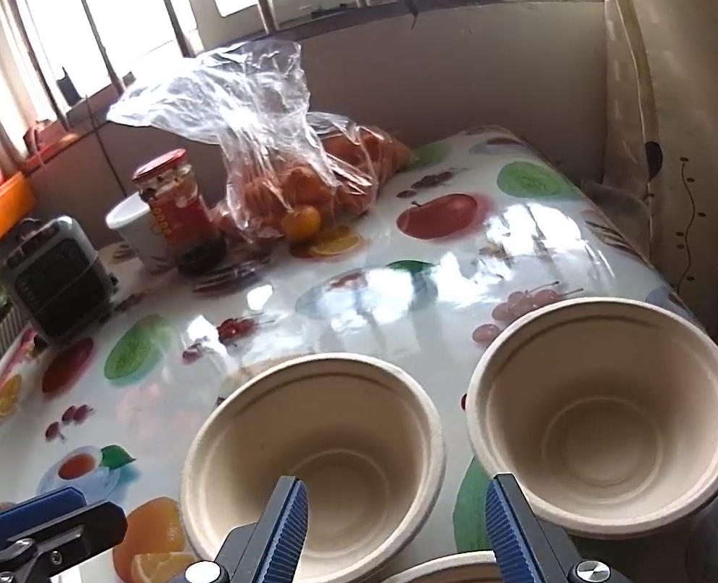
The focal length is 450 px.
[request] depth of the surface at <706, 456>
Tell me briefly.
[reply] Maybe 13.9 centimetres.
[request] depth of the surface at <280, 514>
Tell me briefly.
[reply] Maybe 9.5 centimetres.
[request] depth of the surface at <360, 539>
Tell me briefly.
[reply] Maybe 19.5 centimetres.
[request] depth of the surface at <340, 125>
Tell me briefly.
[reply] Maybe 49.5 centimetres.
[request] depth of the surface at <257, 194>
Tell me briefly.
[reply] Maybe 45.9 centimetres.
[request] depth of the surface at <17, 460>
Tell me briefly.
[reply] Maybe 32.7 centimetres.
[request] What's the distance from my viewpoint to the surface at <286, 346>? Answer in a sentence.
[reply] The camera is 33.7 centimetres from the surface at <286, 346>.
